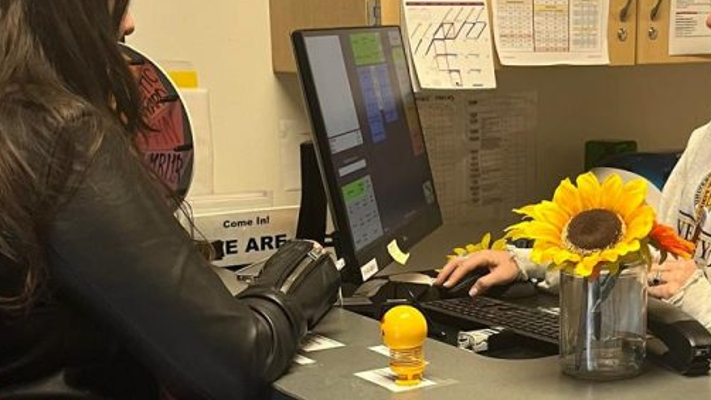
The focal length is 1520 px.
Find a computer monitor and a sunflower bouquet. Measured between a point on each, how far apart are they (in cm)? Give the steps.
Computer monitor: pixel (367, 142), depth ≈ 201.4 cm
Sunflower bouquet: pixel (596, 227), depth ≈ 159.5 cm
Gap in the image plane ≈ 28.1 cm
Depth gap = 201.4 − 159.5 = 41.9 cm
Straight-line distance = √(gap in the image plane² + depth gap²) = √(28.1² + 41.9²) = 50.5 cm
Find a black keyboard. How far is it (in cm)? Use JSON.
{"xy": [497, 317], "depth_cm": 192.6}
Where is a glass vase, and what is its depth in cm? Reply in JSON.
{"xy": [604, 324], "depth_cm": 163.5}
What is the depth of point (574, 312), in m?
1.64
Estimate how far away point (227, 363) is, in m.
1.58
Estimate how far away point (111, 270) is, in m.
1.50
